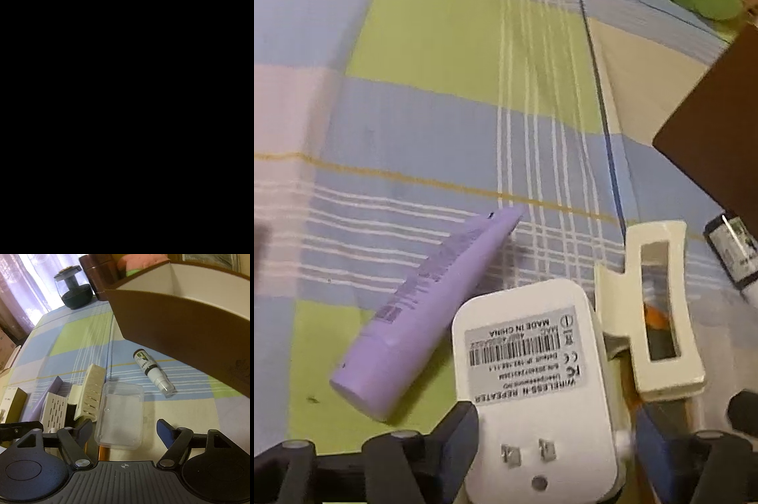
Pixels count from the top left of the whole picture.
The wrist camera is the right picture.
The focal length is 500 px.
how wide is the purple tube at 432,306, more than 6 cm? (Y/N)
N.
